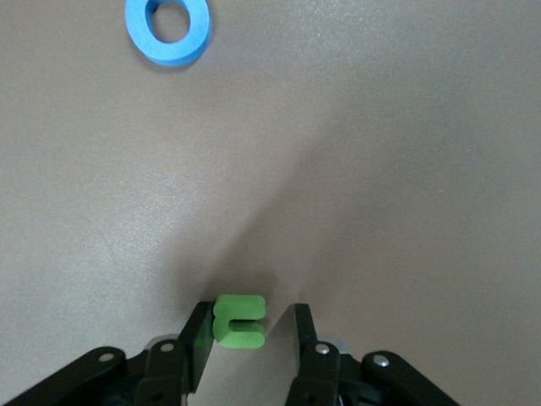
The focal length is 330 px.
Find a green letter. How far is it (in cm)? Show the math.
Location: (240, 321)
Edges: (238, 349), (239, 294)
Size in the image = sqrt((239 - 238)^2 + (349 - 294)^2) = 55 px
True size: about 2.5 cm
Depth = focal length * true size / size in the image = 330 * 2.5 / 55 = 15.0 cm
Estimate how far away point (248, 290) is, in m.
0.155
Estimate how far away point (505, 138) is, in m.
0.150
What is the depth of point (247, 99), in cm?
14.1
